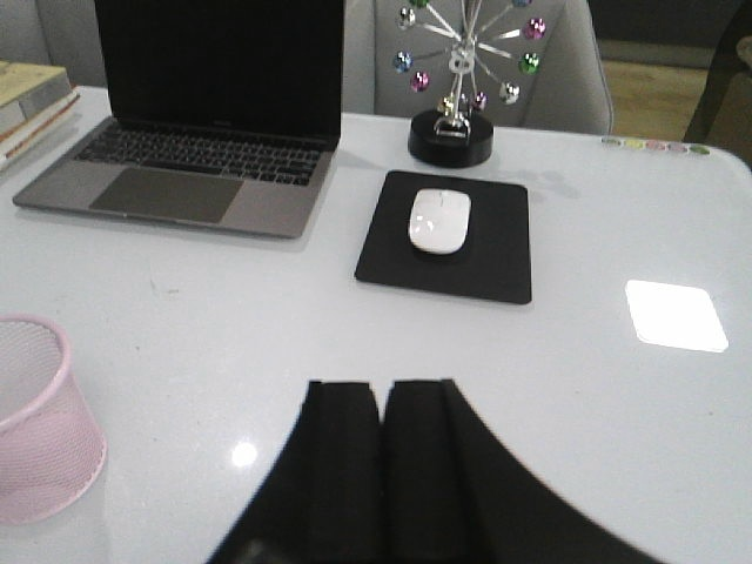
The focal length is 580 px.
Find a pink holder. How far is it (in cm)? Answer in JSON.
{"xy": [39, 421], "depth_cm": 26.7}
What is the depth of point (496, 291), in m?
0.443
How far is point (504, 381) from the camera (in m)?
0.373
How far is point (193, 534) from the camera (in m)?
0.291
